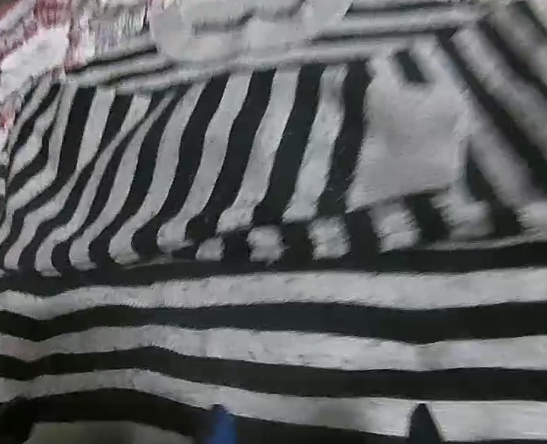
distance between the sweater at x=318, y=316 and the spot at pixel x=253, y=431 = 0.052 m
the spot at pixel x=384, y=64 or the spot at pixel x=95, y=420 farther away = The spot at pixel x=384, y=64
